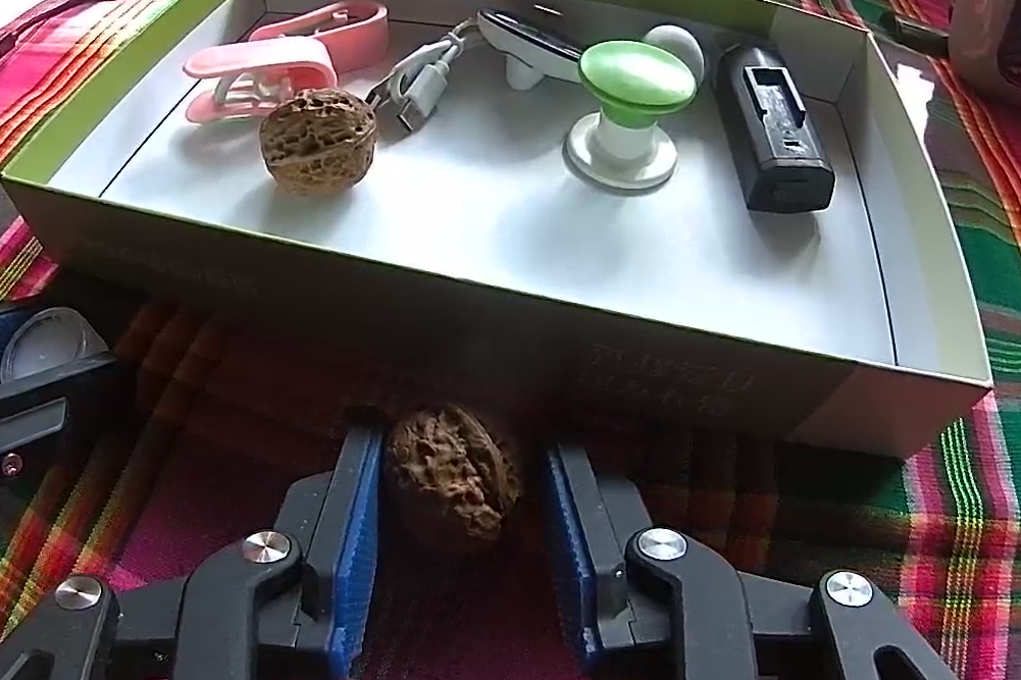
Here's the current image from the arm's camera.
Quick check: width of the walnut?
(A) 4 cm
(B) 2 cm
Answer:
B
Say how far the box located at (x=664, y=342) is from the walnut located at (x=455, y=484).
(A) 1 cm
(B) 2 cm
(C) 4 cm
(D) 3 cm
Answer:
C
